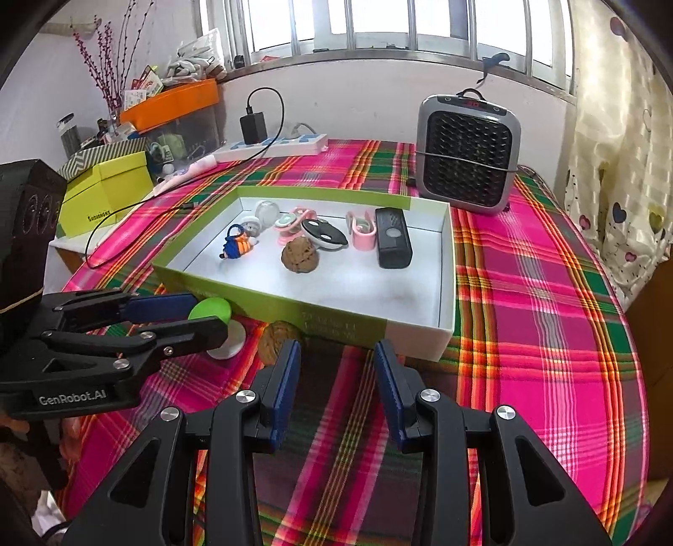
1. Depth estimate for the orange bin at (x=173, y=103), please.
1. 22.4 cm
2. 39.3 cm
2.
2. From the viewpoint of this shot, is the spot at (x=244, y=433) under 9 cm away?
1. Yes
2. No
1.
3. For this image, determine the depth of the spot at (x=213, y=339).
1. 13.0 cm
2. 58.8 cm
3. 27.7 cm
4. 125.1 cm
1.
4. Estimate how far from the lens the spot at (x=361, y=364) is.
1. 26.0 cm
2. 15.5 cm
2.
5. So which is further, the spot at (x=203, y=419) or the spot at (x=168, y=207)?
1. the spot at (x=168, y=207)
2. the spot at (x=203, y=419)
1.
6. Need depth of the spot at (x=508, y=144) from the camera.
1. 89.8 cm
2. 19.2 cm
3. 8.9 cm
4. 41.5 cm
2.
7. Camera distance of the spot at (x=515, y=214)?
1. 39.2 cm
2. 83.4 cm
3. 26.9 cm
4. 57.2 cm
3.
